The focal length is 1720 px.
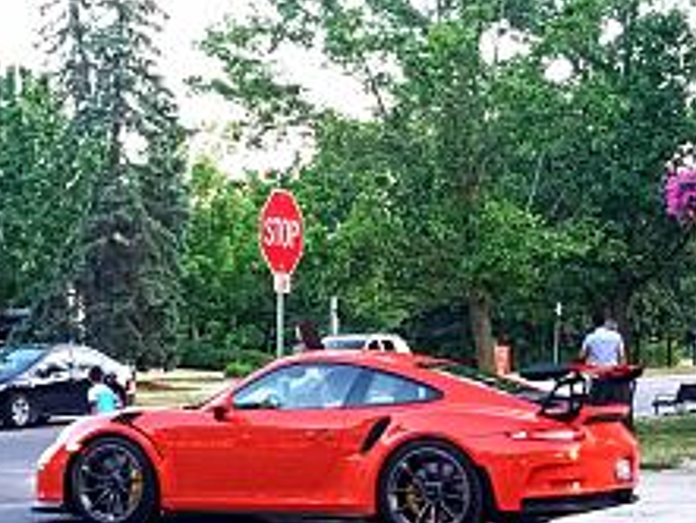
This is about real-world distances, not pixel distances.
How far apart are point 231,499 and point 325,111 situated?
16.4m

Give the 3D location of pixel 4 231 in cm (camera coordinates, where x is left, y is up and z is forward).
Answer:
(811, 71, 4083)

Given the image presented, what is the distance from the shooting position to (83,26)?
65.7 meters

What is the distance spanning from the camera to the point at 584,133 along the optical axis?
1163 inches

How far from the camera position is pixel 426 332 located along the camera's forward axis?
44.8m

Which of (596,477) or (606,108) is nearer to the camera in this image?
(596,477)

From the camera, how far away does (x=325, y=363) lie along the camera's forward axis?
1296cm

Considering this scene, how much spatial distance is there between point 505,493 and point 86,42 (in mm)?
54742

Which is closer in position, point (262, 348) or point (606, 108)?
point (606, 108)

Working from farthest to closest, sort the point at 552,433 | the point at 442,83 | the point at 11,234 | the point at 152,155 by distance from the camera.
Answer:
the point at 152,155
the point at 11,234
the point at 442,83
the point at 552,433

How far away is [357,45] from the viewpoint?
27.9m

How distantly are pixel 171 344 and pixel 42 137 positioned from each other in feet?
52.4

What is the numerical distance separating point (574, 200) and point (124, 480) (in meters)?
18.7

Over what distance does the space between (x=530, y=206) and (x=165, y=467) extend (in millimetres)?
17446

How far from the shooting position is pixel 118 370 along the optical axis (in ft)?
105

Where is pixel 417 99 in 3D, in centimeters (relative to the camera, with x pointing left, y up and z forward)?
(-112, 263, 2779)

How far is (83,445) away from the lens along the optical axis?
1357cm

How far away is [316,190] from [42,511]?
14.7m

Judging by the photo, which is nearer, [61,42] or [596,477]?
[596,477]

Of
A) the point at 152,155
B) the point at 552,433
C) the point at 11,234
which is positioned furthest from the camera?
the point at 152,155

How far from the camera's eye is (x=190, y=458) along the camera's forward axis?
1313 centimetres

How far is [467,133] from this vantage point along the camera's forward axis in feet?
91.8

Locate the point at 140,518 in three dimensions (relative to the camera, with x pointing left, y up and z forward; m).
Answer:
(1.61, -1.98, 13.37)
